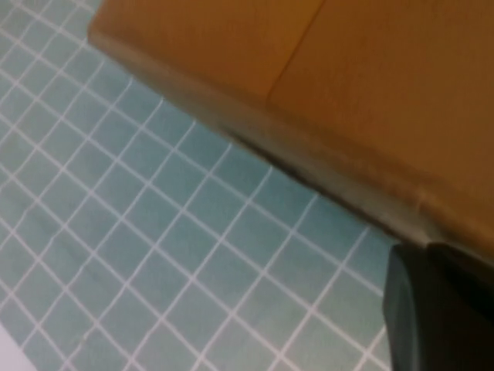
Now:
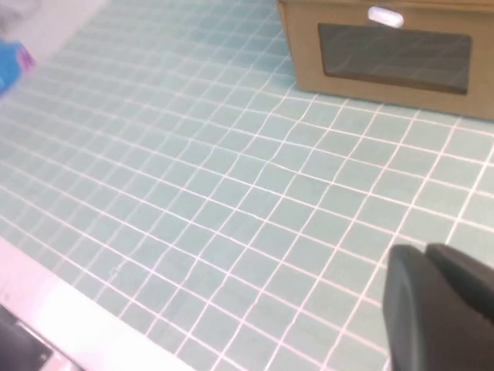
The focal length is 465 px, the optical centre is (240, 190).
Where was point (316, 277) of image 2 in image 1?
out of view
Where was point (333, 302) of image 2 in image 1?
out of view
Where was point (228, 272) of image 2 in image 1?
out of view
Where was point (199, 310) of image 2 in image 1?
out of view
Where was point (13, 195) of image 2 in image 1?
out of view
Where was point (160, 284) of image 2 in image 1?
out of view
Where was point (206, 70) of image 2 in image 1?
out of view
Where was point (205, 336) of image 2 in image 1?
out of view
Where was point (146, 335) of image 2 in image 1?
out of view
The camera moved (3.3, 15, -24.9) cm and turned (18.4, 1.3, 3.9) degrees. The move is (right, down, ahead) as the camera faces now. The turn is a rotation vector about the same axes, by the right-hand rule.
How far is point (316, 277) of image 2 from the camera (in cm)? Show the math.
Match in image 1: out of view, so can't triangulate
Estimated depth ≈ 49.3 cm
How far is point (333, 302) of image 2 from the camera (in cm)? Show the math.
Match in image 1: out of view, so can't triangulate
Estimated depth ≈ 47.0 cm
